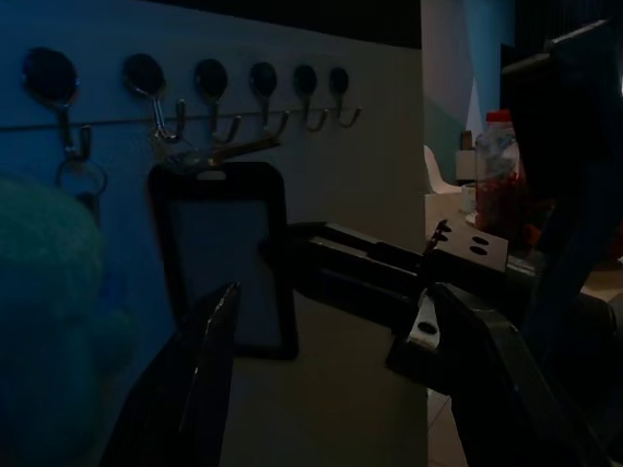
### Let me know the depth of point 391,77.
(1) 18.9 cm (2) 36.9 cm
(2)

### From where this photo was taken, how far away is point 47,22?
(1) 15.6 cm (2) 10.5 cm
(1)

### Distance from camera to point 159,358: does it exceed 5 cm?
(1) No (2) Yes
(2)

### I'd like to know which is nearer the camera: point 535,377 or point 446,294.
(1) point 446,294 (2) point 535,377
(2)

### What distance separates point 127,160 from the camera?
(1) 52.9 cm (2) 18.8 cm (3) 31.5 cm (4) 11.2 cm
(2)

